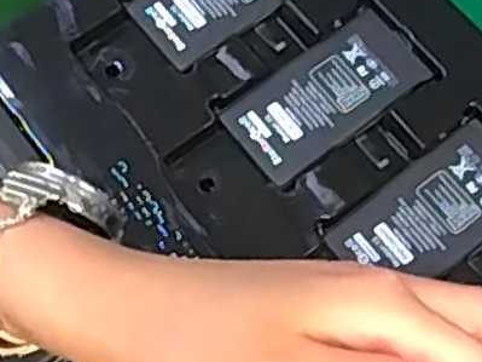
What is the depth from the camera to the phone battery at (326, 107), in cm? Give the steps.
Edges: (248, 154), (405, 38)
Real span parallel to the image plane ≈ 8.5 cm
Span in the image = √((405 - 248)² + (154 - 38)²) = 195 px
Focal length ≈ 830 px
Depth = focal length · real span / span in the image = 830 · 8.5 / 195 = 36.2 cm
